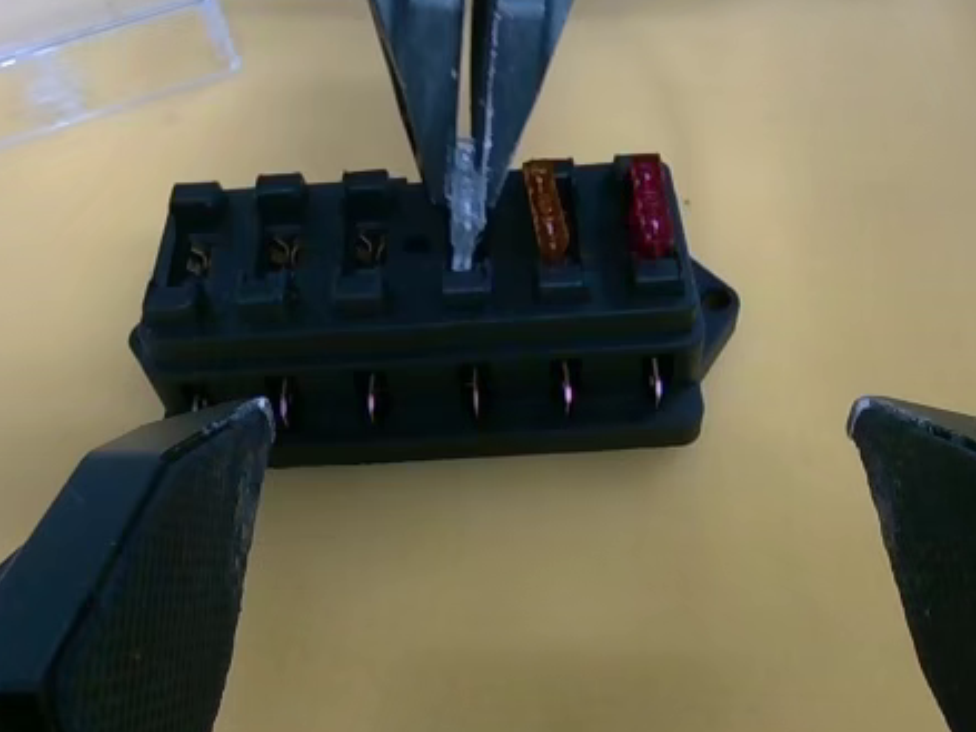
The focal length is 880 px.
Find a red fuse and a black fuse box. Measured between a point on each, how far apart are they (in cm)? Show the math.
Red fuse: at (648, 219), depth ~ 13.7 cm
Black fuse box: at (312, 297), depth ~ 14.1 cm
Offset across the image ~ 5.5 cm
Depth offset = 14.1 - 13.7 = 0.4 cm
Distance = sqrt(offset across the image**2 + depth offset**2) = sqrt(5.5**2 + 0.4**2) = 5.5 cm
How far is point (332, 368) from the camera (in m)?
0.14
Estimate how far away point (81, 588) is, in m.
0.06
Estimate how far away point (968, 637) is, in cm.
7.9
